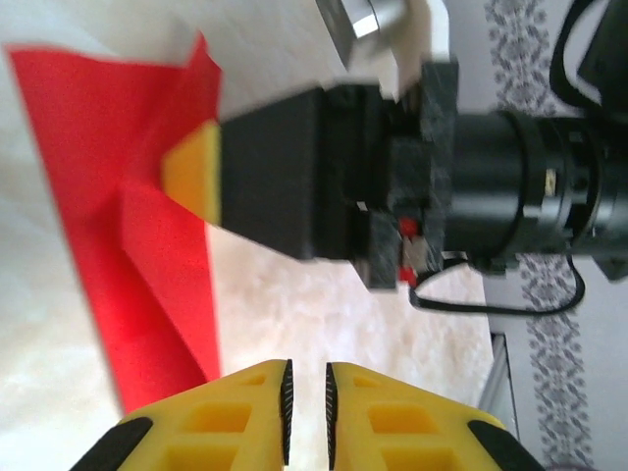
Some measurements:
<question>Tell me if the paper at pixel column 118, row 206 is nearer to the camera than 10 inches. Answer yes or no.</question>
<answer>yes</answer>
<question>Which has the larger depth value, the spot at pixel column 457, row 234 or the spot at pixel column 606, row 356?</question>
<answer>the spot at pixel column 606, row 356</answer>
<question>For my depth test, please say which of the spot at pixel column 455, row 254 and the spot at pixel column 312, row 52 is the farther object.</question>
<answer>the spot at pixel column 312, row 52</answer>
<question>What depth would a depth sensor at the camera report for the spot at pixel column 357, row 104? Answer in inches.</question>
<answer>5.2 inches</answer>
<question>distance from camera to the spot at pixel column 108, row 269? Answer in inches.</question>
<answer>5.4 inches</answer>
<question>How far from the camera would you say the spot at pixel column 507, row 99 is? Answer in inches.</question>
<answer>21.5 inches</answer>
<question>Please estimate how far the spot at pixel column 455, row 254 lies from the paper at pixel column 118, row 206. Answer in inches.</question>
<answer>5.0 inches</answer>
